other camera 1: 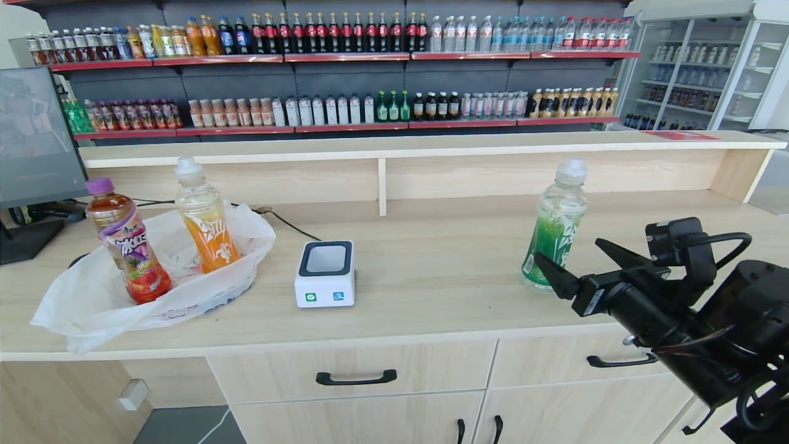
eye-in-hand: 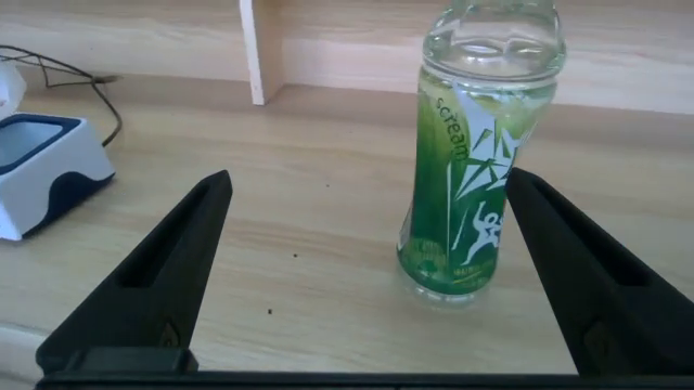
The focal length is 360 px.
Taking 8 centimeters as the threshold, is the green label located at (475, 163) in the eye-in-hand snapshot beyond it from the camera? Yes
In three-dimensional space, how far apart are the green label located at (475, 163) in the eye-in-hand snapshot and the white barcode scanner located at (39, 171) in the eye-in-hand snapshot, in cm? 35.7 centimeters
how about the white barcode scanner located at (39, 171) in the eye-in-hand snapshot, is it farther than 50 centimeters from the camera No
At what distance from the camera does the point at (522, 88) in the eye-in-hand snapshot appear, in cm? 14.9 centimeters
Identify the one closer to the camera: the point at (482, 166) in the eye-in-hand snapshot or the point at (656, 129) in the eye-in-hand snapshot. The point at (482, 166) in the eye-in-hand snapshot
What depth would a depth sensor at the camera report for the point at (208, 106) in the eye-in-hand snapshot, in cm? 55.7 centimeters
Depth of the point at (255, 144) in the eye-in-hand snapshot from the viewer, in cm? 45.4 centimeters
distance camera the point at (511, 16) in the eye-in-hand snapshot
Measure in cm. 14.4 centimeters
